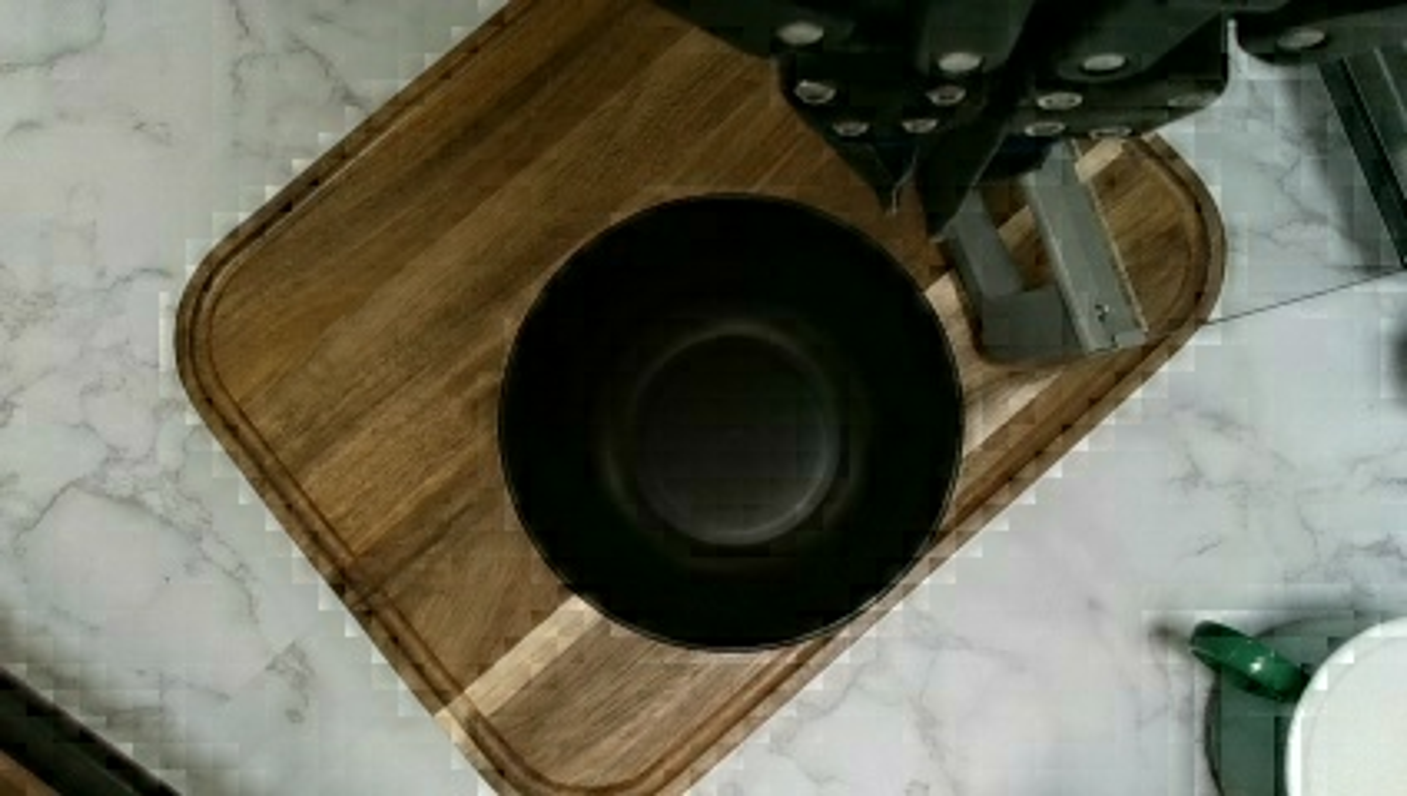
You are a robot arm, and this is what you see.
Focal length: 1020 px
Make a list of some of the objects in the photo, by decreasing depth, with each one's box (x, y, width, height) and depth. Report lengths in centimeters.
wooden cutting board: [176, 0, 1048, 793], 45.0 cm
black bowl: [498, 196, 464, 454], 43.0 cm
green mug: [1191, 617, 216, 179], 34.4 cm

